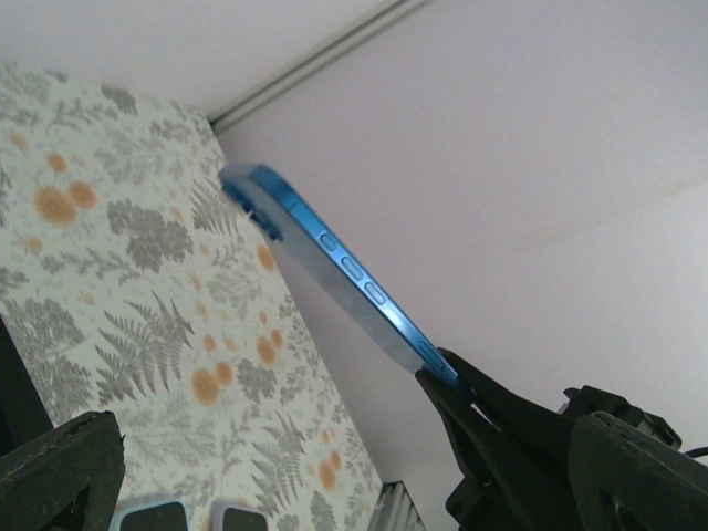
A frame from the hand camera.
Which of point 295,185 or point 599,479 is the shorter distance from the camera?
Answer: point 599,479
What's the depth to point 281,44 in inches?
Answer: roughly 27.9 inches
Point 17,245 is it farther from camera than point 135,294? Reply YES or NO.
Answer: NO
